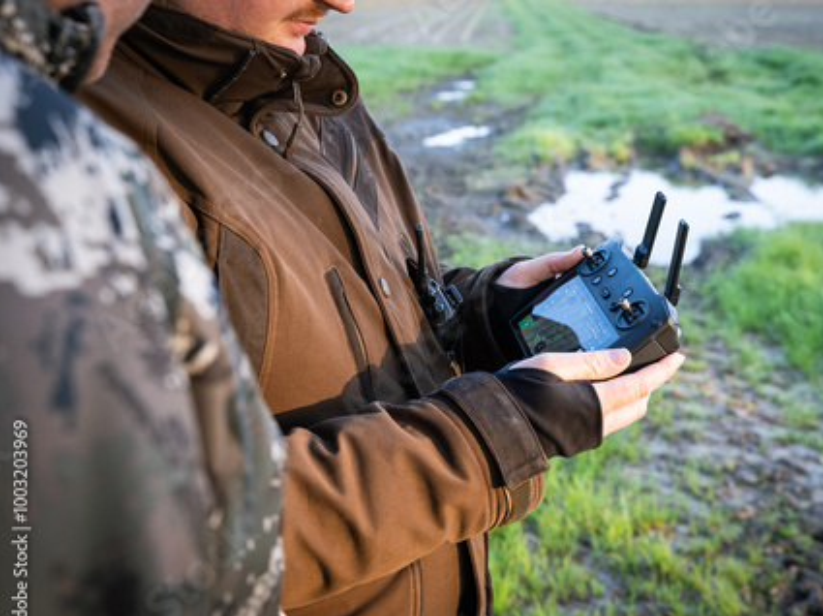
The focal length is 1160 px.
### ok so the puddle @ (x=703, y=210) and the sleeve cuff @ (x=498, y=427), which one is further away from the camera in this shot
The more distant is the puddle.

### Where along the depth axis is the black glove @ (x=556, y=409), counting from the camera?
I'd estimate 99.8 centimeters.

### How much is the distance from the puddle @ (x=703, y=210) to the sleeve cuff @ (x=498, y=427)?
roughly 352.0 centimeters

